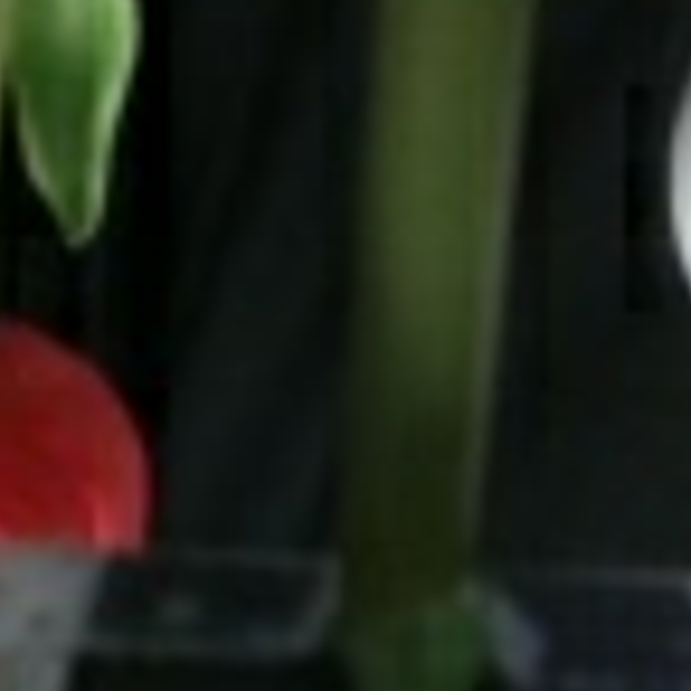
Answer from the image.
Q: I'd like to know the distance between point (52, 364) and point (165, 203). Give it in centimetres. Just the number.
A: 100.4
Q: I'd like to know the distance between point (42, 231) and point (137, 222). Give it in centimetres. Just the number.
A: 7.6
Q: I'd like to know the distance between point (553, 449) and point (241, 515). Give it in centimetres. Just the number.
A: 25.9
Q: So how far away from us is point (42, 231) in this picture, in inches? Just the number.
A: 43.8
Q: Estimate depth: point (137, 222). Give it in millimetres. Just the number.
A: 1143
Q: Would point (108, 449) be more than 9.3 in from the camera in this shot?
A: No.
